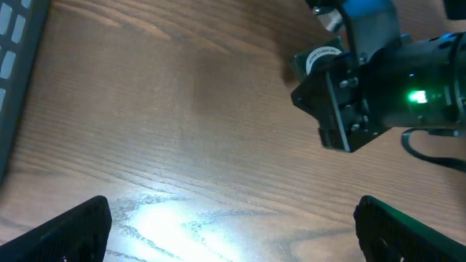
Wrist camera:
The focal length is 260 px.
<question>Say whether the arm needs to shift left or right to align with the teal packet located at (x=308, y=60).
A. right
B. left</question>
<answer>A</answer>
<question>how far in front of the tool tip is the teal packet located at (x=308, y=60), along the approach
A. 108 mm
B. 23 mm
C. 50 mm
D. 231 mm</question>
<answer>D</answer>
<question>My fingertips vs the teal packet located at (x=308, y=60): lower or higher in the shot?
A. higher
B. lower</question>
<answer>B</answer>
